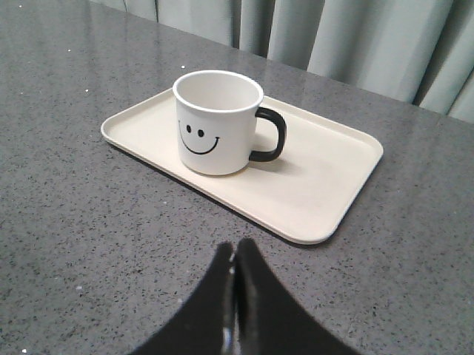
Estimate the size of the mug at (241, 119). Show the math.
Real size ≈ 10.8 cm
Opposite edges: (177, 126), (280, 116)
Size in pixels = √((280 - 177)² + (126 - 116)²) = 103 px
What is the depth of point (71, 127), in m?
0.463
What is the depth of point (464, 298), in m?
0.311
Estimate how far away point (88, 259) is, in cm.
31.2
